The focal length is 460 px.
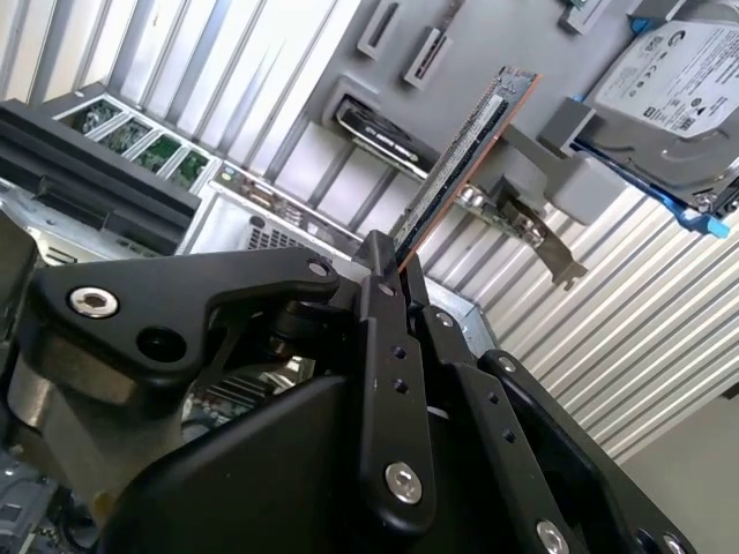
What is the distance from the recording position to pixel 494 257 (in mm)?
411

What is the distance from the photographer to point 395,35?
0.302 meters

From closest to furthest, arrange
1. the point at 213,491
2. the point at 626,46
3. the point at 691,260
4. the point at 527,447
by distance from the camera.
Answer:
the point at 213,491
the point at 527,447
the point at 626,46
the point at 691,260

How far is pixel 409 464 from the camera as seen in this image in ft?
0.218

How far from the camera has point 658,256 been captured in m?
0.423

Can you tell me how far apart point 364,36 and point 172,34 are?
127 millimetres

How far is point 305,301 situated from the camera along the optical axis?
0.333 ft

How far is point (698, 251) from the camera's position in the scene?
0.424 metres

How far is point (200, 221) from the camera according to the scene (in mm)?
256

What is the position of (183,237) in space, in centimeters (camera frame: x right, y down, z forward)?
(-9.0, -1.9, 22.1)

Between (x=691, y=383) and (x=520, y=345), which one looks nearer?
(x=520, y=345)

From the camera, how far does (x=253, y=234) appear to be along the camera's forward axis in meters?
0.280

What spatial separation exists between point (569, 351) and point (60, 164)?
18.23 inches

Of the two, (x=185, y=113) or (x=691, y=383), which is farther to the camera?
(x=691, y=383)

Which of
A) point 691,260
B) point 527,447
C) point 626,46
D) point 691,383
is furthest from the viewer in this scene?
point 691,383

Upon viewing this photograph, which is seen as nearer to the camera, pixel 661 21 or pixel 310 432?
pixel 310 432

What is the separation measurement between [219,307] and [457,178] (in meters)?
0.080

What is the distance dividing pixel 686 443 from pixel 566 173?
1.376 metres

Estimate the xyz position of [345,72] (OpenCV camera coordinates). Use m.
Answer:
(-0.015, -0.140, 0.313)

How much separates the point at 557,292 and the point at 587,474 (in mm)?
376

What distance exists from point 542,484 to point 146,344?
0.066 meters

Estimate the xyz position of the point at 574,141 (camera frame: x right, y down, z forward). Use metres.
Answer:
(0.148, -0.097, 0.327)

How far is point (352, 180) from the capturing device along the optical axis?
36.0 centimetres
